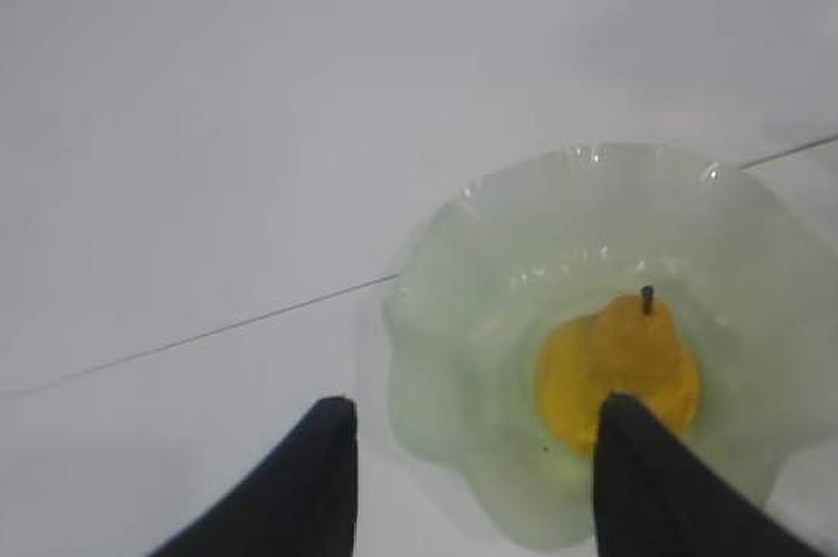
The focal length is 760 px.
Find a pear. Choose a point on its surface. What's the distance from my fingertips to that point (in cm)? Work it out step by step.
Where the fingertips would meet: pixel (474, 450), depth ≈ 12.0 cm
Pear: pixel (619, 371), depth ≈ 32.5 cm
Ahead = object depth - fingertip depth = 32.5 - 12.0 = 20.5 cm
Right of the fingertips ≈ 6.5 cm
Down from the fingertips ≈ 2.0 cm
Straight-line distance = √(ahead² + right² + down²) = √(20.5² + 6.5² + 2.0²) = 21.6 cm
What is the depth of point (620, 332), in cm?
31.9
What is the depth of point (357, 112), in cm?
57.2
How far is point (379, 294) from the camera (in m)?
0.47
